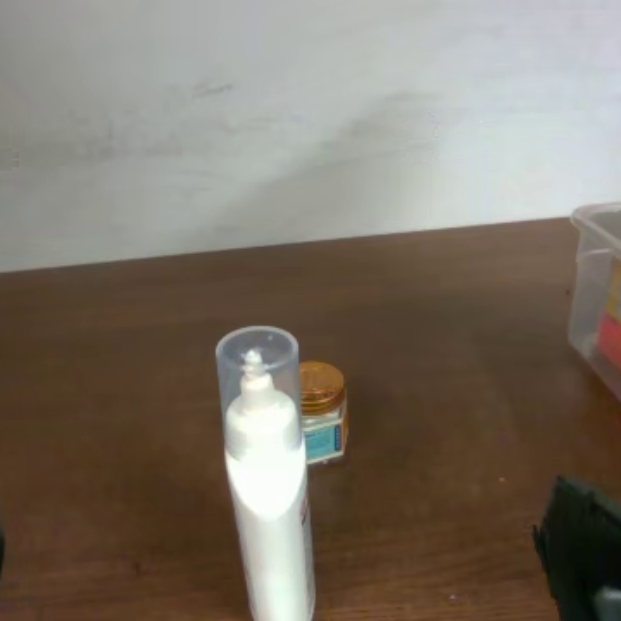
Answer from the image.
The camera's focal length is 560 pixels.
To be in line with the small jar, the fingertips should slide 1.0 inches right.
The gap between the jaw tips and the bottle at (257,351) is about 3.9 inches.
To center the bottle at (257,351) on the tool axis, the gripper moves 0.2 inches left and 1.0 inches down.
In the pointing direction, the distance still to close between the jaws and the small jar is 7.8 inches.
